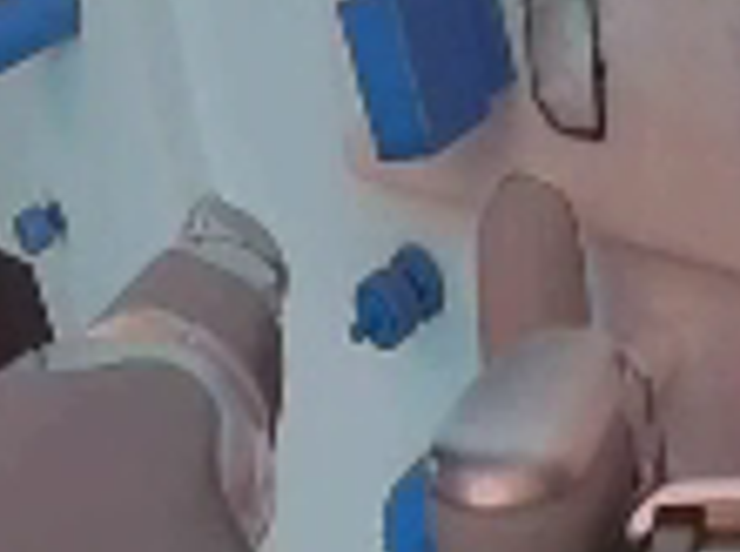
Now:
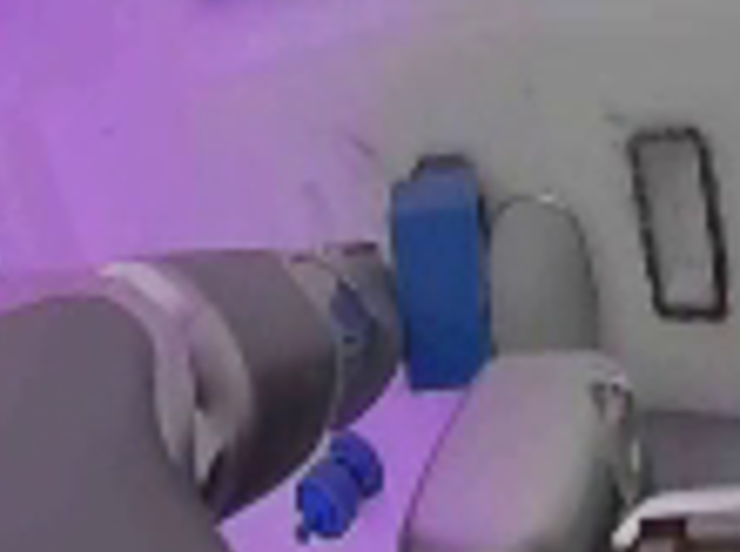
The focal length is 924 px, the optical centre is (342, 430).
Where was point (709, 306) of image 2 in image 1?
out of view
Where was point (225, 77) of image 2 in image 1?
out of view
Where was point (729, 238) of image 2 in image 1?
out of view
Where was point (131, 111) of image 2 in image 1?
out of view
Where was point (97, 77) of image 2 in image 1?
out of view
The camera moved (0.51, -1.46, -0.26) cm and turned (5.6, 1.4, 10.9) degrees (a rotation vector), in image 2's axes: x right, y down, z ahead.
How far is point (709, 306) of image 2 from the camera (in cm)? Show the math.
Match in image 1: out of view, so can't triangulate
Depth by eye ≈ 12.3 cm
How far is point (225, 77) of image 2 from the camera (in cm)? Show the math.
Match in image 1: out of view, so can't triangulate
Depth by eye ≈ 15.9 cm
